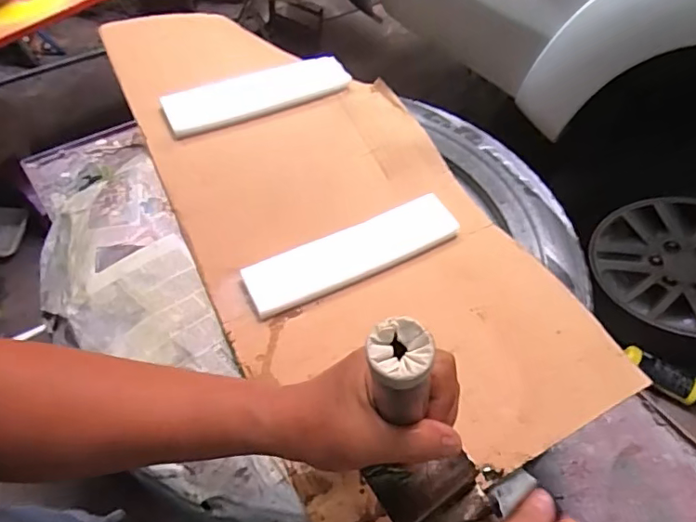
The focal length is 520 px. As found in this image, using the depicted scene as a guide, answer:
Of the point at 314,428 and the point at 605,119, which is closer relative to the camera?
the point at 314,428

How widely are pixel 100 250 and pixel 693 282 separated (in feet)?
4.67

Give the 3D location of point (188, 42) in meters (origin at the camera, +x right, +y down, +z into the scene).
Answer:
(-0.270, -0.370, 0.884)

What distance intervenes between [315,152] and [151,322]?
13.72 inches

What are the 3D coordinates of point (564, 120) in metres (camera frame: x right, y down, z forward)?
(0.510, -0.332, 1.233)

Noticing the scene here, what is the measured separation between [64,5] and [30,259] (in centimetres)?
90.4

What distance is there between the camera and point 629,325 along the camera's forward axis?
156.1 cm

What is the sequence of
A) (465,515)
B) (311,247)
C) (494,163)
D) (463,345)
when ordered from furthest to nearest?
(494,163) > (311,247) > (463,345) > (465,515)

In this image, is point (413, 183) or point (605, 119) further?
point (605, 119)

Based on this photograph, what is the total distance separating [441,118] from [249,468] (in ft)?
1.90

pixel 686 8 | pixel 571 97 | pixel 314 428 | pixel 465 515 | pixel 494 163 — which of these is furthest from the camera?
pixel 571 97

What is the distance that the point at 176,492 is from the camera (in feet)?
1.67

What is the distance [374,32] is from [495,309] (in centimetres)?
229.0

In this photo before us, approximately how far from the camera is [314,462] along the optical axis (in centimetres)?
32.3

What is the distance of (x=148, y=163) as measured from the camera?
73.5cm

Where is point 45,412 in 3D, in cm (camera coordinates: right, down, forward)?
(-19.5, 9.8, 33.9)

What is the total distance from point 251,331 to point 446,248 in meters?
0.28

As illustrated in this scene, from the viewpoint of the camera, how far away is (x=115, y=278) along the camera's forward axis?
0.62 meters

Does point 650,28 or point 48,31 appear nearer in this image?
point 650,28

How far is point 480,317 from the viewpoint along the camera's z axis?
2.078 feet

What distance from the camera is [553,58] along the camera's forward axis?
3.796ft

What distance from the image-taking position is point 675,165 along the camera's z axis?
4.453ft

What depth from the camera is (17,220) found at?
1.78m
